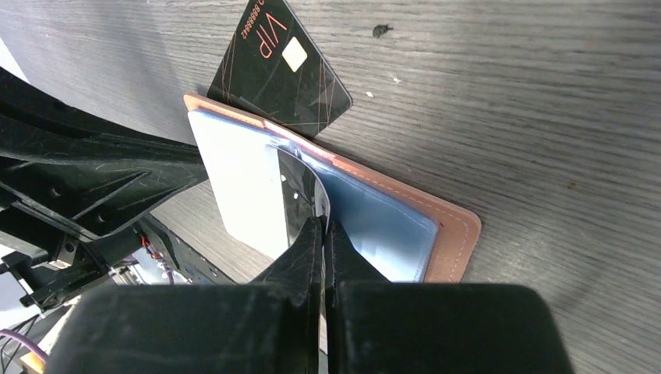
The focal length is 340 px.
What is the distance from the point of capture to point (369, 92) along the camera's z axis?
4.28 inches

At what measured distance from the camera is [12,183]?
0.521 feet

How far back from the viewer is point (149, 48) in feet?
0.64

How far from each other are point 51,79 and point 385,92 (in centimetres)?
47.0

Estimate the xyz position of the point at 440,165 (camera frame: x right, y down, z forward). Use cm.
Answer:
(3.4, -0.7, 10.6)

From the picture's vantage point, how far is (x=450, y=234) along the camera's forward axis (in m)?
0.11

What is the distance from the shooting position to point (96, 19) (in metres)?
0.22

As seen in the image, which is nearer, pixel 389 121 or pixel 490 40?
pixel 490 40

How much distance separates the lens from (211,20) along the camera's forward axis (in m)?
0.14

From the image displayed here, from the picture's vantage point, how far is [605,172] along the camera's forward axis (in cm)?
7.7

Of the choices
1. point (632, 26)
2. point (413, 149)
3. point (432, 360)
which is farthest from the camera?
point (413, 149)

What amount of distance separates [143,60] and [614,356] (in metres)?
0.26

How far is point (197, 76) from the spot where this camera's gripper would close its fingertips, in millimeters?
105

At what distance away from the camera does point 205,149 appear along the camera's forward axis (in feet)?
0.61

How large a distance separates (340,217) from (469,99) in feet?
0.24

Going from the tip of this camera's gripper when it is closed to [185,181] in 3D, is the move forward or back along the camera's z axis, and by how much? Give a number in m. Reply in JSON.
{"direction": "forward", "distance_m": 0.056}

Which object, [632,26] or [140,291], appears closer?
[140,291]

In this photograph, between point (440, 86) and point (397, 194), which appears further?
point (397, 194)

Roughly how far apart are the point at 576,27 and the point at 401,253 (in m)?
0.09

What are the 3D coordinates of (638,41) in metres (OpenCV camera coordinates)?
(0.057, -0.028, 0.063)

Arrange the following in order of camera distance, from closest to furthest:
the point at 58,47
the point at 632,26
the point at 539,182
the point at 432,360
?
the point at 432,360, the point at 632,26, the point at 539,182, the point at 58,47

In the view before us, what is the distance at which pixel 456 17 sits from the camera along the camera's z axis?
0.08 metres

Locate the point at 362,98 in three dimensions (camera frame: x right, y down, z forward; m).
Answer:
(0.010, -0.030, 0.112)

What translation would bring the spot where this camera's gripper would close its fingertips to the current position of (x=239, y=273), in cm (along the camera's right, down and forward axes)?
(-8.3, 6.2, 16.1)

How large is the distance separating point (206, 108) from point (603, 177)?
163 millimetres

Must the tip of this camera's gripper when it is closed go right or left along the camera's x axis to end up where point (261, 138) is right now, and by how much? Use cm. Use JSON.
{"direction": "left", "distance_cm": 2.9}

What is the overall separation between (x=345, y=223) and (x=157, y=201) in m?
0.13
